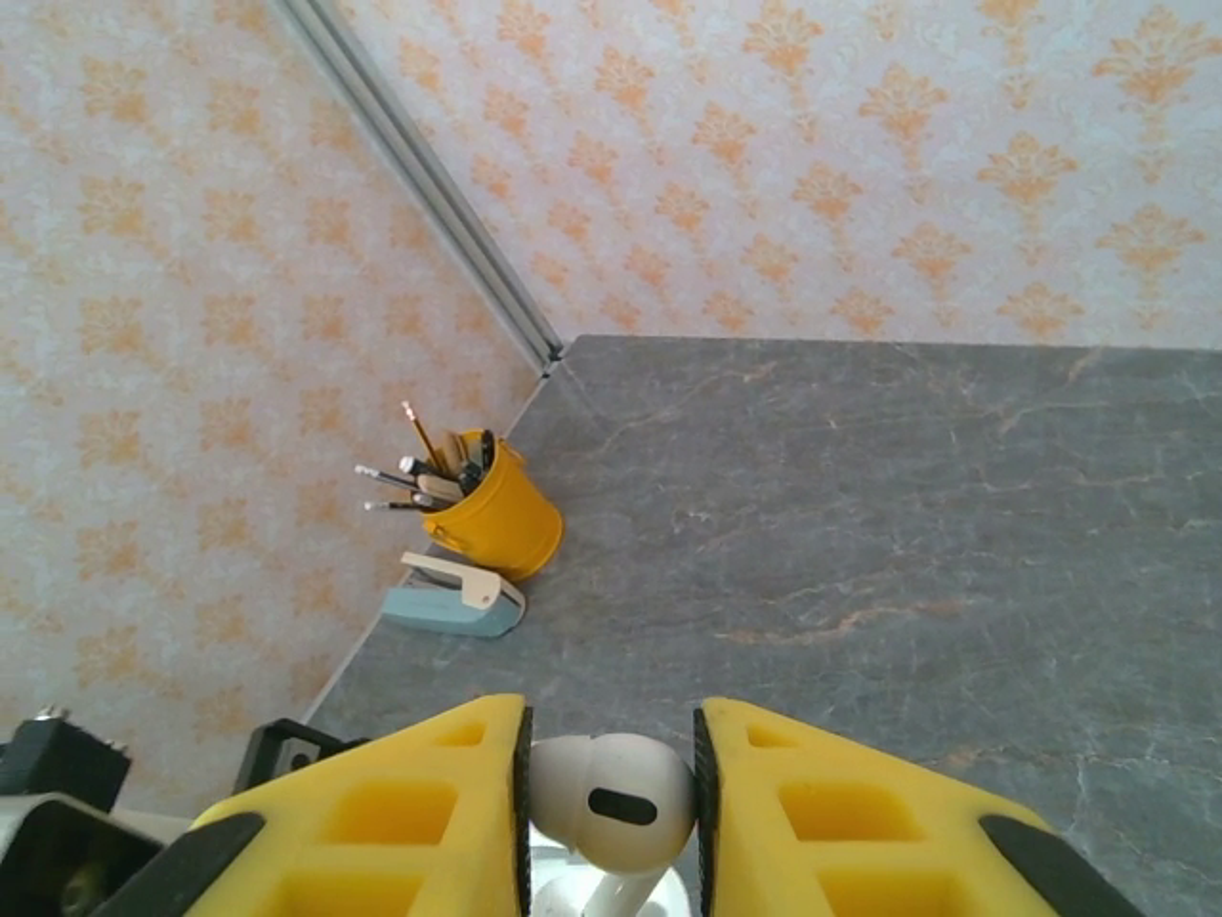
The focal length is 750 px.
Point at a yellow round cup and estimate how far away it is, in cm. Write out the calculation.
Location: (506, 530)
Edges: (467, 556), (535, 489)
Size in pixels = sqrt((535 - 467)**2 + (556 - 489)**2) = 95 px
Real size ~ 8.5 cm
Distance = focal length * real size / size in pixels = 750 * 8.5 / 95 = 67.1 cm
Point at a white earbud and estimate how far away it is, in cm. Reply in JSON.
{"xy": [613, 797], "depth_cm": 8.3}
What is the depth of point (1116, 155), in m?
0.47
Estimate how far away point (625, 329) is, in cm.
88.0
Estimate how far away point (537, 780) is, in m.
0.09
